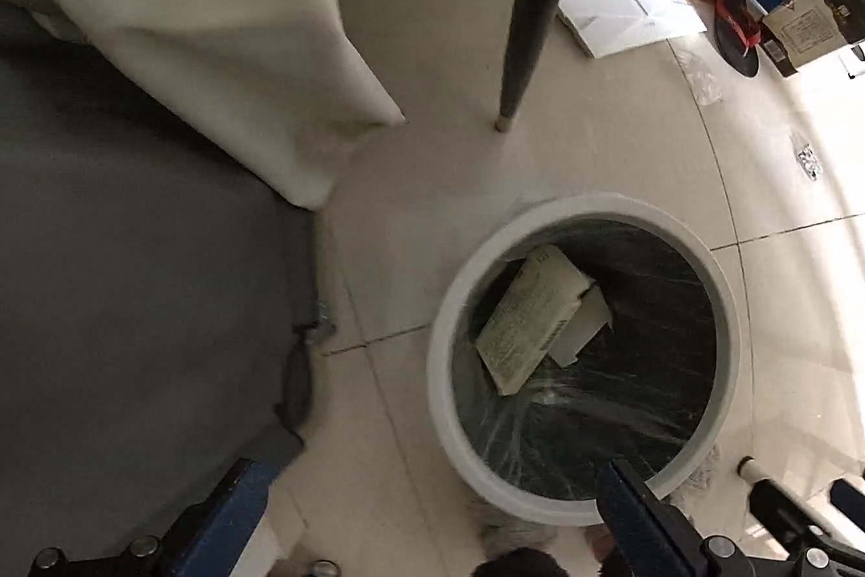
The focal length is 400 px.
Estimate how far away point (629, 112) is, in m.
0.44
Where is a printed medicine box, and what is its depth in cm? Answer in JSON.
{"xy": [531, 320], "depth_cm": 35.4}
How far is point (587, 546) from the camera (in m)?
0.57
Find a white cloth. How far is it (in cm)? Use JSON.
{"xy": [219, 53], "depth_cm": 15.3}
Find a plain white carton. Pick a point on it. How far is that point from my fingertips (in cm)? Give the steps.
Where the fingertips would meet: at (428, 446), depth: about 13.1 cm
Plain white carton: at (590, 327), depth: about 40.5 cm
Forward = object depth - fingertip depth = 40.5 - 13.1 = 27.4 cm
Right of the fingertips: about 17.4 cm
Down from the fingertips: about -5.1 cm
Total distance = sqrt(forward^2 + right^2 + down^2) = sqrt(27.4^2 + 17.4^2 + (-5.1)^2) = 32.9 cm
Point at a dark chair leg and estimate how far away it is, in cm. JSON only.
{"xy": [524, 27], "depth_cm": 21.4}
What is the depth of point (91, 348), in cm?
17.8
